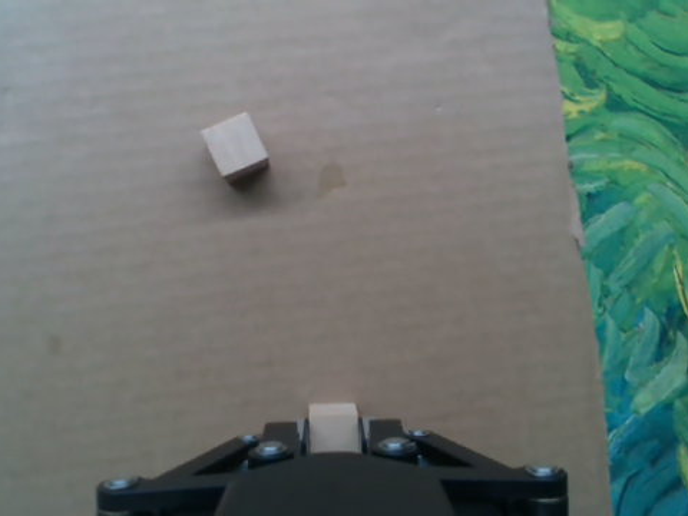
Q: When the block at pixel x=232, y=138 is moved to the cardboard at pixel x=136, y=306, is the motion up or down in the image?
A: down
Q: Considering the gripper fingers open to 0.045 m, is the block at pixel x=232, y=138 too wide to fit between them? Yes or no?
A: no
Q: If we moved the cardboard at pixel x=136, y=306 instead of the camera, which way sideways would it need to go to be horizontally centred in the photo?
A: right
